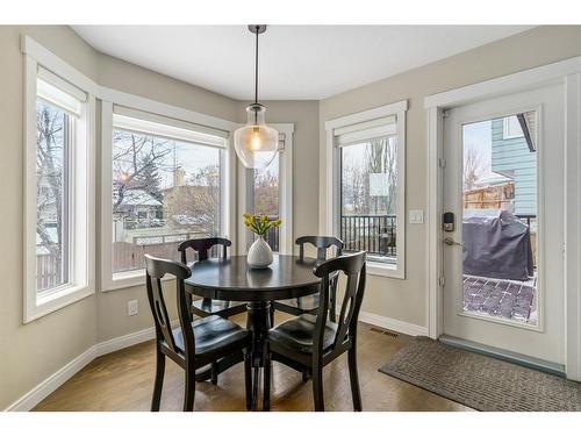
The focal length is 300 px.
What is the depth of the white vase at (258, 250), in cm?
204.3
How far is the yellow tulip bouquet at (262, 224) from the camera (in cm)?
205.7
